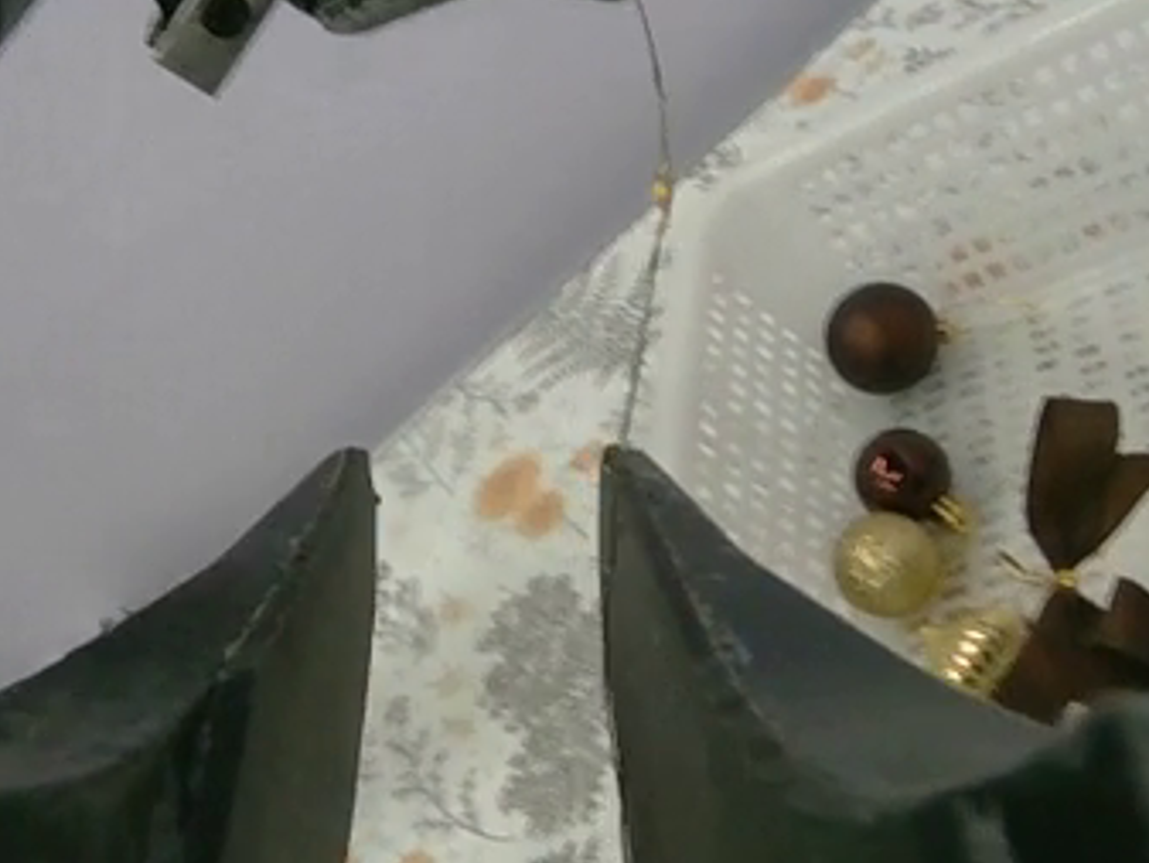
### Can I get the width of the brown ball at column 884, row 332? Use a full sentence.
Edge to edge, the brown ball at column 884, row 332 spans 4.5 cm.

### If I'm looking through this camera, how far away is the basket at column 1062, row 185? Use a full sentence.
The z-distance from the camera to the basket at column 1062, row 185 is 53.8 cm.

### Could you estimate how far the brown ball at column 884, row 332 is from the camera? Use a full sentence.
Seen from the camera, the brown ball at column 884, row 332 lies at a depth of 54.5 cm.

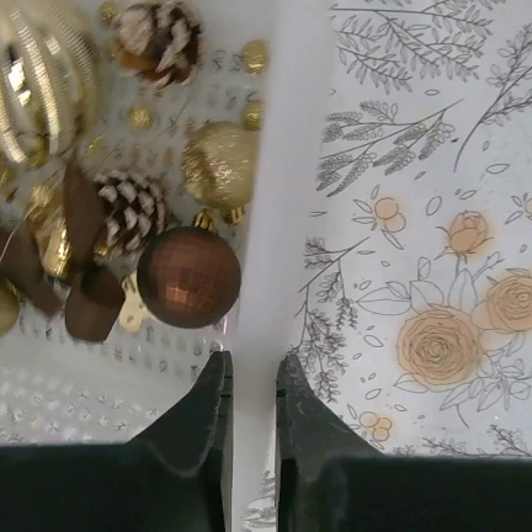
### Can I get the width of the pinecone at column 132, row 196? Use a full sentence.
Edge to edge, the pinecone at column 132, row 196 spans 2.9 cm.

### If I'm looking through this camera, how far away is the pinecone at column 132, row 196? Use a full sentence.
The z-distance from the camera to the pinecone at column 132, row 196 is 21.8 cm.

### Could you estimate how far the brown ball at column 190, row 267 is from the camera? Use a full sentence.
Seen from the camera, the brown ball at column 190, row 267 lies at a depth of 20.7 cm.

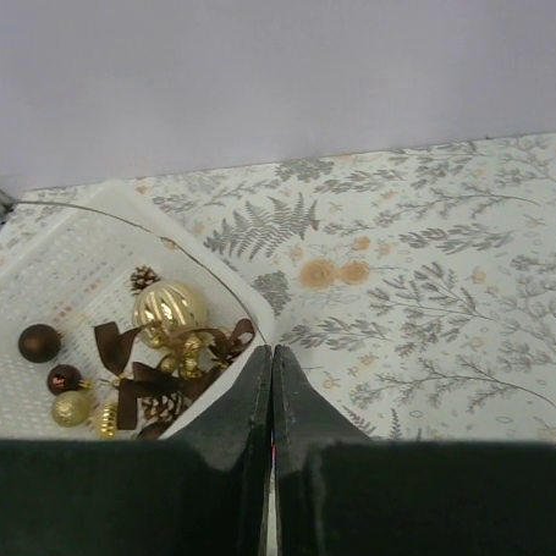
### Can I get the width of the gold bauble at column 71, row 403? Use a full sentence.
Edge to edge, the gold bauble at column 71, row 403 spans 3.6 cm.

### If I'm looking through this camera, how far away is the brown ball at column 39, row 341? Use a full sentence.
The z-distance from the camera to the brown ball at column 39, row 341 is 55.7 cm.

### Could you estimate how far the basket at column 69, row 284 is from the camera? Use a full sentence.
Seen from the camera, the basket at column 69, row 284 lies at a depth of 59.6 cm.

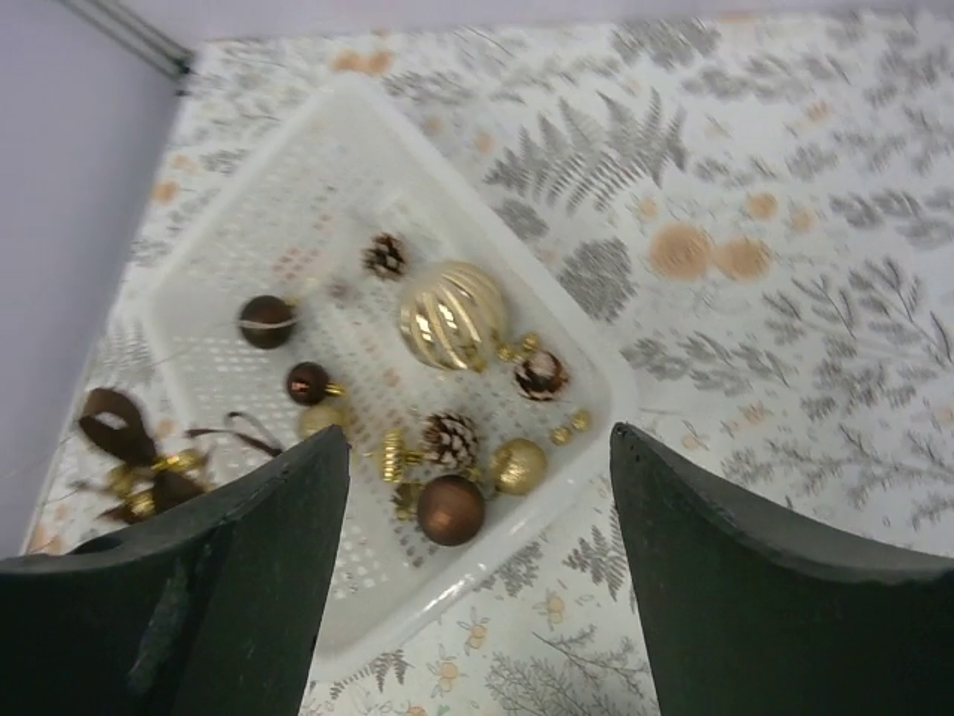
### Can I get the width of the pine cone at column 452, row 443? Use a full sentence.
Edge to edge, the pine cone at column 452, row 443 spans 3.8 cm.

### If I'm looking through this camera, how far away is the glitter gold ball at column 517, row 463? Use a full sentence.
The z-distance from the camera to the glitter gold ball at column 517, row 463 is 37.7 cm.

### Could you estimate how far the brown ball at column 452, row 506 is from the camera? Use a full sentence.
Seen from the camera, the brown ball at column 452, row 506 lies at a depth of 38.3 cm.

